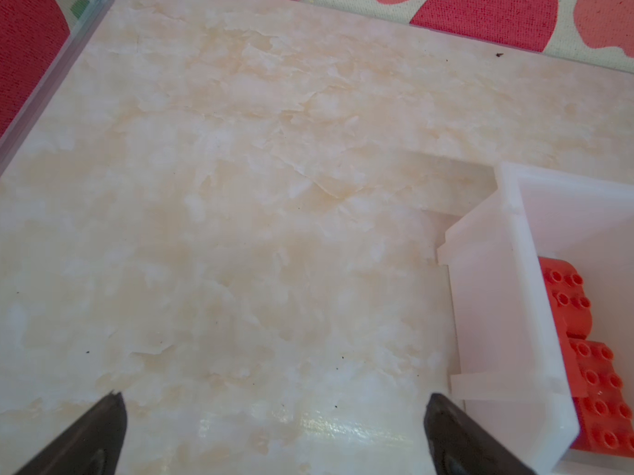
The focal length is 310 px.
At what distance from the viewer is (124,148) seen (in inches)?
9.68

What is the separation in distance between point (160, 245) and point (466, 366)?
233mm

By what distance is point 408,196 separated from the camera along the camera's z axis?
291 millimetres

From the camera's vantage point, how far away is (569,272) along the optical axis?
26.8 centimetres

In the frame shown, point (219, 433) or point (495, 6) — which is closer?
point (219, 433)

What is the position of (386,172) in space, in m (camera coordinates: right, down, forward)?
(0.061, -0.057, 0.297)

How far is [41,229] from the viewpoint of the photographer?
203 mm

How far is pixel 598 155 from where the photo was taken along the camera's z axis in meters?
0.367

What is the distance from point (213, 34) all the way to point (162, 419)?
0.351 m

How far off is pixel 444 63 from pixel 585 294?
0.266 metres

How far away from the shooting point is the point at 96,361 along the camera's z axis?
18.1 cm

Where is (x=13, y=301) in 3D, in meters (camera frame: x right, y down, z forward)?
(-0.204, 0.041, 0.181)

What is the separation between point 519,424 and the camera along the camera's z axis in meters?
0.172

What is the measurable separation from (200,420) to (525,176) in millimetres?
248

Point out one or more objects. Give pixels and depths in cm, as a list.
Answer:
- bin wall [497,305]: 20.2 cm

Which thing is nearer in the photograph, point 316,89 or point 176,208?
point 176,208

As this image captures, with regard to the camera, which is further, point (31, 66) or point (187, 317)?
point (31, 66)

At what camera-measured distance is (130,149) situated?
24.7cm
